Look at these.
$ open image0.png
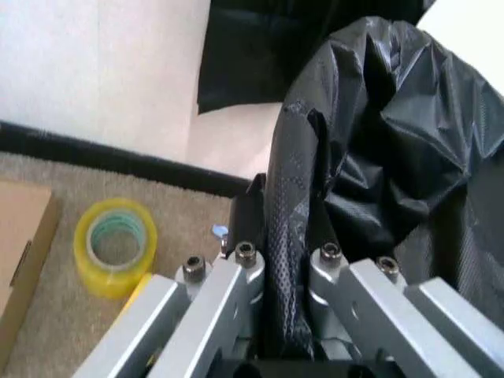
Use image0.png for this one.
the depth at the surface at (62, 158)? 46.1 cm, roughly.
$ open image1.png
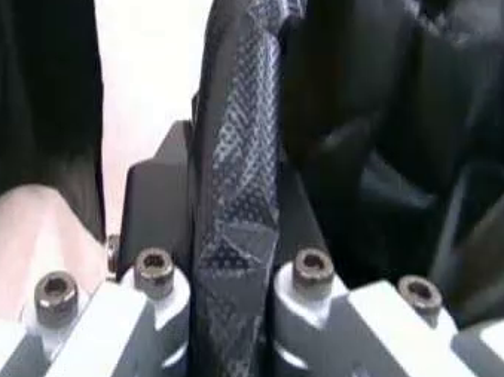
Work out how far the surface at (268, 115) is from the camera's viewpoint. 10.8 cm from the camera.
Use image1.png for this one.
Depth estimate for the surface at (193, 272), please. About 9.9 cm.
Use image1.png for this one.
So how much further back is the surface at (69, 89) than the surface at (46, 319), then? 28.5 cm, approximately.
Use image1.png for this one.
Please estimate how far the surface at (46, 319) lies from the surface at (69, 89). roughly 31.5 cm
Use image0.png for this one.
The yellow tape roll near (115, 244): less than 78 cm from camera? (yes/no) yes
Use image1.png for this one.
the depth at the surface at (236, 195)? That's 10.2 cm.
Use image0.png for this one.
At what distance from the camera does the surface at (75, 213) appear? The camera is 44.1 cm from the surface at (75, 213).
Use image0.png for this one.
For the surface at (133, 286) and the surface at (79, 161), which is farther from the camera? The surface at (79, 161) is further away.
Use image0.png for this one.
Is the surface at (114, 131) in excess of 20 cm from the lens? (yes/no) yes
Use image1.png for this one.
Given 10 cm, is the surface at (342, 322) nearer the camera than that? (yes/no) yes
